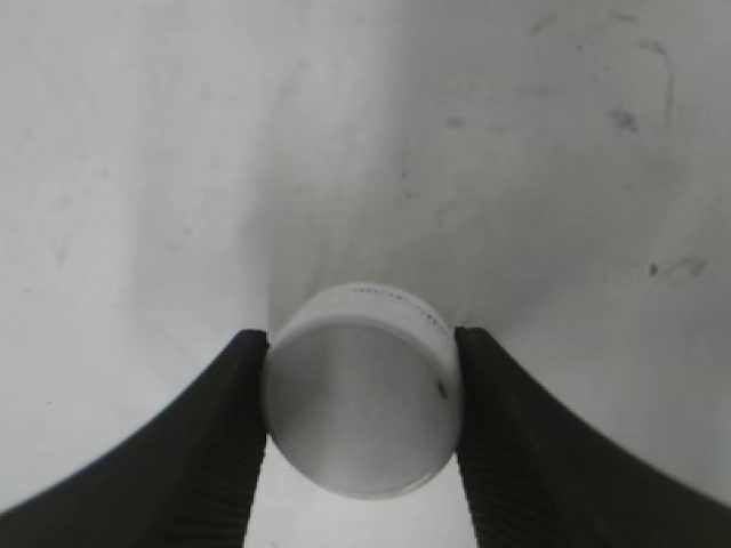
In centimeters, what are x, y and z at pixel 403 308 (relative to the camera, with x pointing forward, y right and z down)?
(10.5, 0.7, 1.1)

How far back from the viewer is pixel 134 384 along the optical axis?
0.461 feet

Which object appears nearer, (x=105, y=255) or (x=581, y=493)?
(x=581, y=493)

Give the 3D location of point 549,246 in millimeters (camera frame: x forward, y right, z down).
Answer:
(120, 39, -2)

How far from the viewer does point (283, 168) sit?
121 mm

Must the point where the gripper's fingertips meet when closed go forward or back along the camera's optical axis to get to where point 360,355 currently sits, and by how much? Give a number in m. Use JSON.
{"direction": "back", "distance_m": 0.022}

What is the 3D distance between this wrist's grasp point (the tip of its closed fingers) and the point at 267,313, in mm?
27

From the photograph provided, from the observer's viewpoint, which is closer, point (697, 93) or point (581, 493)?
point (581, 493)

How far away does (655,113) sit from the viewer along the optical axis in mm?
111

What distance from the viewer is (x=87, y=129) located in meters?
0.123

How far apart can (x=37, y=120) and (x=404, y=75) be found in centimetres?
8.1

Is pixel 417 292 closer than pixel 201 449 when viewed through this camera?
No

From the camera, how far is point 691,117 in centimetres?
11.0

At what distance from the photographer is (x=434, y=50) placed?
0.112m

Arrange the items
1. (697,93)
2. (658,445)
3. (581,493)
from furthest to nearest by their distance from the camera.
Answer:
(658,445)
(697,93)
(581,493)

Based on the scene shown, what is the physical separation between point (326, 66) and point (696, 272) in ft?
0.290

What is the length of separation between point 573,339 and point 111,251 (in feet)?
0.353

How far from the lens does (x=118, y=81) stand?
0.393ft

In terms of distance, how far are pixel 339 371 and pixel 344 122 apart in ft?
0.169

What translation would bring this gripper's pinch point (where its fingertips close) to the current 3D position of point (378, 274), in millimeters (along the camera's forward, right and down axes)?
(5, 4, -21)

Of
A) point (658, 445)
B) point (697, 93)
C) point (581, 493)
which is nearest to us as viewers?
point (581, 493)

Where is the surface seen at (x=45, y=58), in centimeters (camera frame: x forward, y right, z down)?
(12.0, -6.9, -4.1)

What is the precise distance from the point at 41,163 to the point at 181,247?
36 mm

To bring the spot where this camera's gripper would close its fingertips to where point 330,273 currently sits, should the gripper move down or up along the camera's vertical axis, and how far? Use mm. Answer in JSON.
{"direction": "up", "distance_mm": 21}

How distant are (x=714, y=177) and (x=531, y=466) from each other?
0.249 feet

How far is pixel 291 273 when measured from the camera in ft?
0.420

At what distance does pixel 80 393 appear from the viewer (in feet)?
0.469
